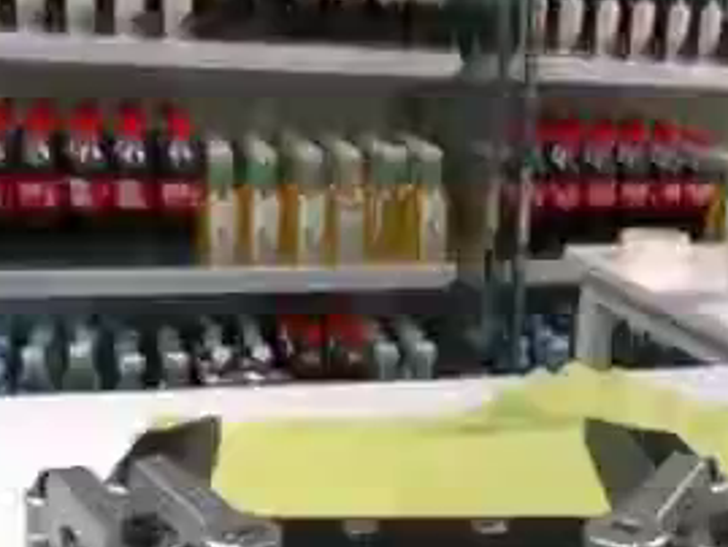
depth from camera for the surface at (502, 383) Approximately 79.2 cm
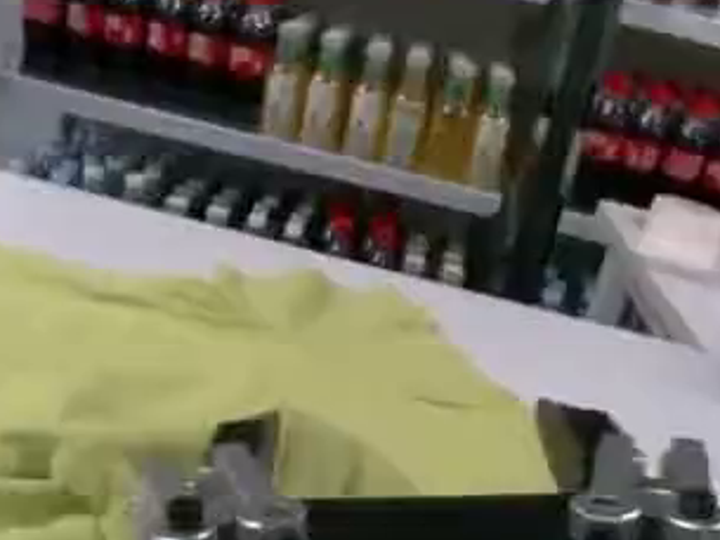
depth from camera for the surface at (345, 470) Approximately 33.9 cm
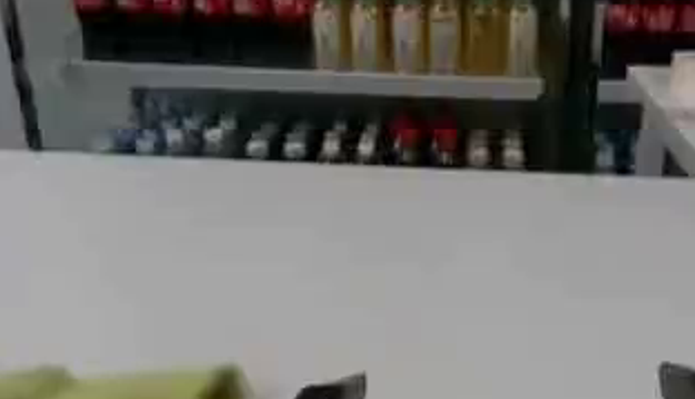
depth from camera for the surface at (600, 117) Approximately 143.4 cm
